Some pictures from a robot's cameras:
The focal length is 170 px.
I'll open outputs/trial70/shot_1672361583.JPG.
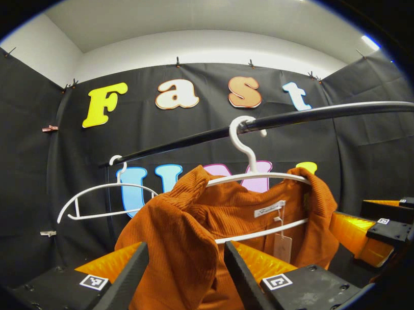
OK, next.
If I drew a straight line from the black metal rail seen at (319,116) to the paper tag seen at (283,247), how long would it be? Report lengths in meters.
0.233 meters

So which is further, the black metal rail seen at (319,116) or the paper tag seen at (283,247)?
The paper tag

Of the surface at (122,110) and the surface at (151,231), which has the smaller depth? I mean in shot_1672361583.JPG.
The surface at (151,231)

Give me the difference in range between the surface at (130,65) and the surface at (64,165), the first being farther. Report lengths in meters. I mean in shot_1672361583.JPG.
0.281 meters

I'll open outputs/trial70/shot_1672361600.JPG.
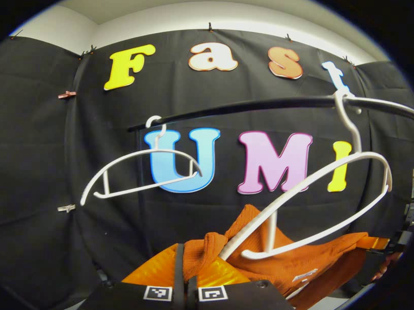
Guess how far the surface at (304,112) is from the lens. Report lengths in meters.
0.658 meters

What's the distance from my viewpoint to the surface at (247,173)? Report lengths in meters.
0.678 meters

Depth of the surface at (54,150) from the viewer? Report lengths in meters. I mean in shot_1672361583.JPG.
0.656 meters

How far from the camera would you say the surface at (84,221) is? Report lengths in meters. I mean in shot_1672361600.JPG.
0.647 meters

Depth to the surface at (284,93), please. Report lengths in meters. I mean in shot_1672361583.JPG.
0.865 meters

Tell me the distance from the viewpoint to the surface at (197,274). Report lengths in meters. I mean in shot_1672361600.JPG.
0.073 meters

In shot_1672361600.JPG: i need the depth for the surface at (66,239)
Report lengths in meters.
0.504 meters

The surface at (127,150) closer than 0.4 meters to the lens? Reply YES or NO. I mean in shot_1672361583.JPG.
NO

